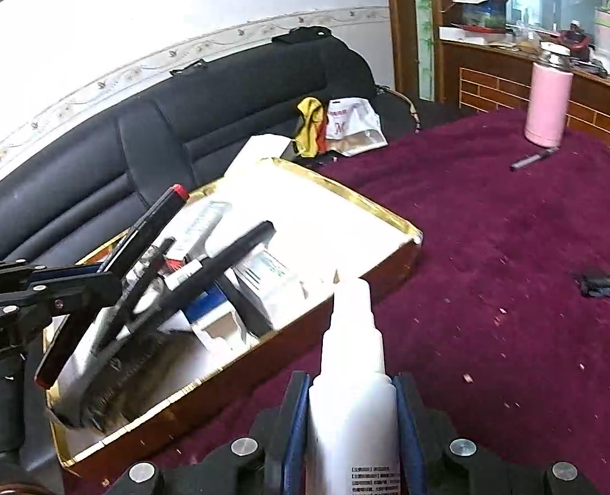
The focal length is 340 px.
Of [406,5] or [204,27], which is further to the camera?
[406,5]

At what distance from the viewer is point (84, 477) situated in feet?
0.528

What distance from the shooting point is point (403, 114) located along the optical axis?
1.233 metres

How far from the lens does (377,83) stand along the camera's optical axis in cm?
162.6

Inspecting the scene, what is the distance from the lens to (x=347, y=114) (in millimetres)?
1133

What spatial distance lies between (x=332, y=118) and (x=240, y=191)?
0.861 m

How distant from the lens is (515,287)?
0.255 meters

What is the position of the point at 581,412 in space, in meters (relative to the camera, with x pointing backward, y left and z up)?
(-0.157, -0.188, -0.108)

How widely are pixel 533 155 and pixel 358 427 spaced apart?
505 millimetres

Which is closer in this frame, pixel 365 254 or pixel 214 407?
pixel 214 407

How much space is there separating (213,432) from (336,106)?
110.8 cm

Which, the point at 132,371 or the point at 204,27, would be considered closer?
the point at 132,371

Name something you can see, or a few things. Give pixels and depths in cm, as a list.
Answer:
- pink flask (549, 97): 40.4 cm
- white plastic bottle (354, 438): 8.6 cm
- box (253, 371): 21.7 cm
- loose pen (533, 160): 41.4 cm
- marker (142, 237): 18.1 cm
- black sofa (130, 142): 98.5 cm

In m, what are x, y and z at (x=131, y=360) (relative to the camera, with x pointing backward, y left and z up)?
(-0.223, 0.132, -0.079)

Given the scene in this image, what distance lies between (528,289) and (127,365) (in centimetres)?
33.2

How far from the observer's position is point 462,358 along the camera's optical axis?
0.708 feet

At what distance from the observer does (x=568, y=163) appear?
0.405 m

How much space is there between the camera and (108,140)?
3.122 feet
